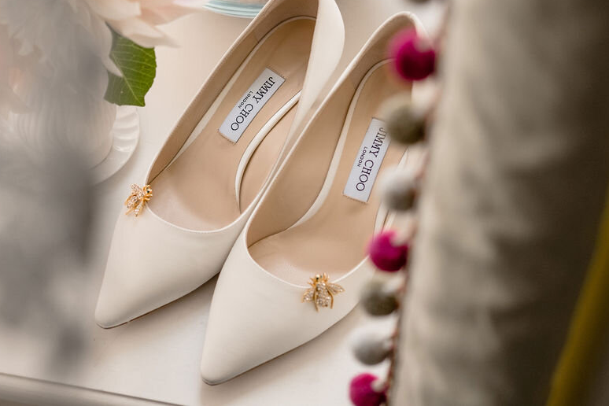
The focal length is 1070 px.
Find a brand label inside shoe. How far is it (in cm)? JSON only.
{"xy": [367, 162], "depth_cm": 62.2}
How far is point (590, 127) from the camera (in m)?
0.300
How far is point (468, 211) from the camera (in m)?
0.312
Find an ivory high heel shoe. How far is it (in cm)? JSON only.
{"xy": [310, 223], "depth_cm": 60.8}
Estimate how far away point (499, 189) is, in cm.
30.7
